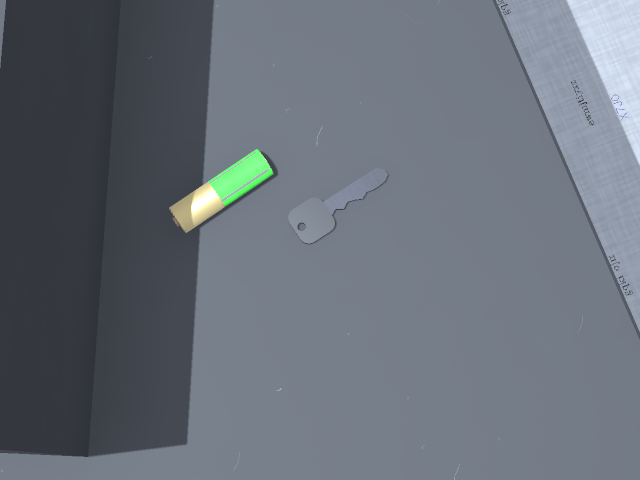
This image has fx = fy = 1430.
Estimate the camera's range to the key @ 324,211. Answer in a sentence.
The key @ 324,211 lies at roughly 672 mm from the camera.
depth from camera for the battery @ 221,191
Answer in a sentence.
Looking through the camera, the battery @ 221,191 is about 662 mm away.
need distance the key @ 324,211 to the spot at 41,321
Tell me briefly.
Straight-line distance, the key @ 324,211 to the spot at 41,321: 175 mm.
